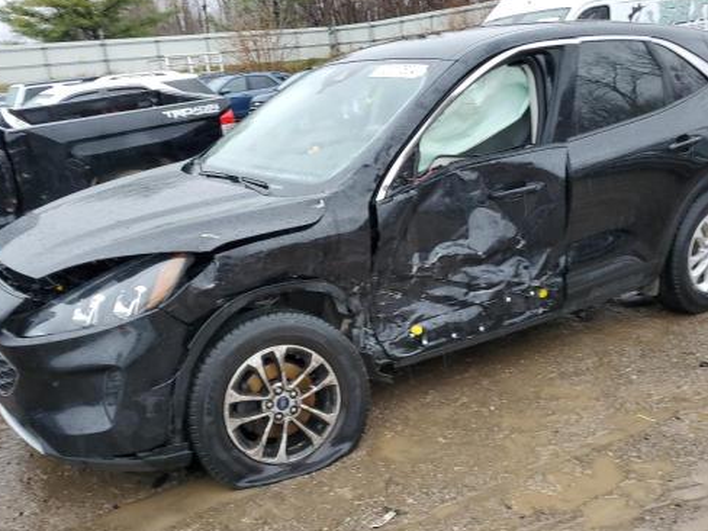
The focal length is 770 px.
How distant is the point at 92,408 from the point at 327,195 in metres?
1.32

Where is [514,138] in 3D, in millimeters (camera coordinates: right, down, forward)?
(814, -643, 3910)

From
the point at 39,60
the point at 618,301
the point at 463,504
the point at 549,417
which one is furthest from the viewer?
the point at 39,60

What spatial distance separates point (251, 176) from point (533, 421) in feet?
5.94

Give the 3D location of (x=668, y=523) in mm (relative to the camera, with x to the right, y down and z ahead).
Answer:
(1159, 951, 2808)

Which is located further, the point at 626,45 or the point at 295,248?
the point at 626,45

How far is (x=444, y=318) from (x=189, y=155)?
4.79m

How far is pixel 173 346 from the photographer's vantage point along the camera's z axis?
298cm

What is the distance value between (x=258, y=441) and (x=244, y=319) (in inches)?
21.1

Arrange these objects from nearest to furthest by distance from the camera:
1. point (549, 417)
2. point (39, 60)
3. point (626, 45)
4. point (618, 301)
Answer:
point (549, 417) → point (626, 45) → point (618, 301) → point (39, 60)

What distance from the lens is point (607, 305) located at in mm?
5133

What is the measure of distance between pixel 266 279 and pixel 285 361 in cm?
37

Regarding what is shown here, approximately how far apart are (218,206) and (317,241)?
46 centimetres

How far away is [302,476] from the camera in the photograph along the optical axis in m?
3.28

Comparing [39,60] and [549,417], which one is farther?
[39,60]

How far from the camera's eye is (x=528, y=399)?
386 centimetres

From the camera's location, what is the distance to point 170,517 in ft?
10.2

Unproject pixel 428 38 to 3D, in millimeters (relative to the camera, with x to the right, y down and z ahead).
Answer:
(418, -1271, 4327)

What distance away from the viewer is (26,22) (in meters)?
35.4

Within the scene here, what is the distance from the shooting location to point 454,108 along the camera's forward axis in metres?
3.73

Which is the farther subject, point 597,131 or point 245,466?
point 597,131

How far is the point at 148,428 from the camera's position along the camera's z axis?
299 cm

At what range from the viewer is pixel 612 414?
12.0 feet
